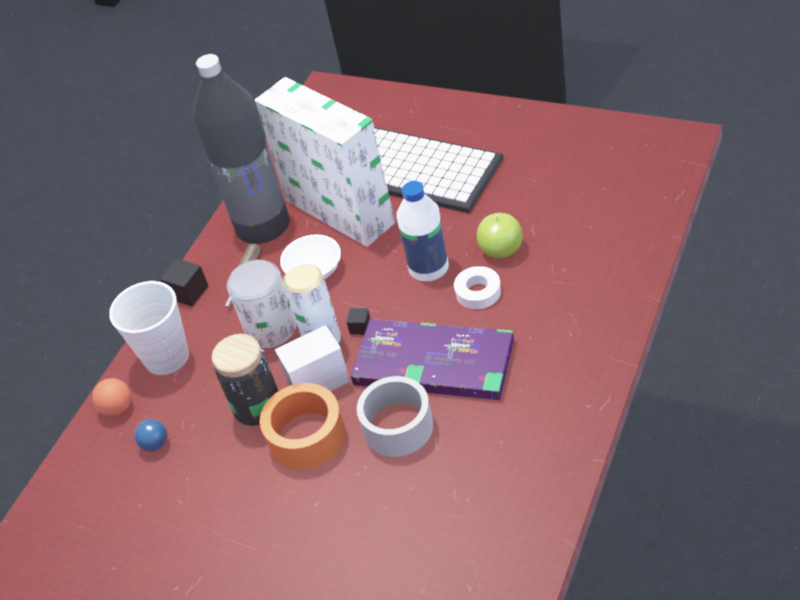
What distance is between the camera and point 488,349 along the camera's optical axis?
1554mm

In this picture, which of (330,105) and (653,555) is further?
(653,555)

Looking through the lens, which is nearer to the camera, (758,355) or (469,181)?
(469,181)

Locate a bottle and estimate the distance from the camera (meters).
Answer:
(421, 233), 1.611 meters

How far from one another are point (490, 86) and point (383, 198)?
1.419m

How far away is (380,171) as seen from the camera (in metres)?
1.691

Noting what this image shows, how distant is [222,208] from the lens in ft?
6.095

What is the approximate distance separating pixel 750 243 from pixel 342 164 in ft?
4.916

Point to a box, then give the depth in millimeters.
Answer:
(435, 357), 1559 millimeters

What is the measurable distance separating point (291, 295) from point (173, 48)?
2433 mm

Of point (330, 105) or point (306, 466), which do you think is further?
point (330, 105)

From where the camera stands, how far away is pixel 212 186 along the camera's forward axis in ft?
10.719

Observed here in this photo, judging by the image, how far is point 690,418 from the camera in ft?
8.221

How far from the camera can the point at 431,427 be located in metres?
1.498

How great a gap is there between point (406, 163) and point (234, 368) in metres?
0.522

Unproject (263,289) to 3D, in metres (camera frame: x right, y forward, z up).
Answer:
(-0.183, 1.567, 0.014)

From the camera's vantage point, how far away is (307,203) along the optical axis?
70.72 inches

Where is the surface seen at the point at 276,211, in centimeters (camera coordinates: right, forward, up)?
(-18.6, 176.4, 13.4)

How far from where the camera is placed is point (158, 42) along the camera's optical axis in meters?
3.793
